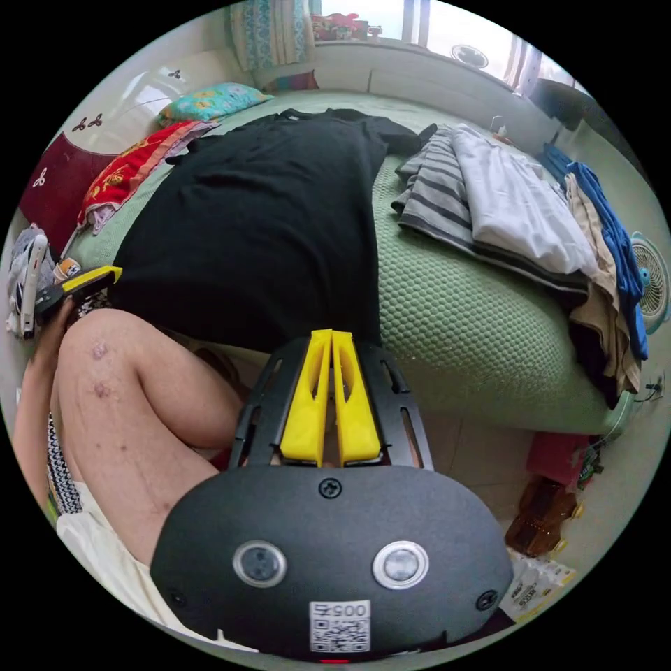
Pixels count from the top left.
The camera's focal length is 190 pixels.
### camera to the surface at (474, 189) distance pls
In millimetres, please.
Estimated at 141 millimetres.

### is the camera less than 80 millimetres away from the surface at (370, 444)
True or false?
true

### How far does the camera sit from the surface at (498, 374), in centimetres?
Maybe 14.0 centimetres.

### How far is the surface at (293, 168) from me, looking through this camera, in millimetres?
Looks like 203 millimetres.

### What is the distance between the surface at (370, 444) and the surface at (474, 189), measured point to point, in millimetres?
Roughly 253 millimetres in a straight line.

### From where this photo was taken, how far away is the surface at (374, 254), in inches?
6.3 inches from the camera.

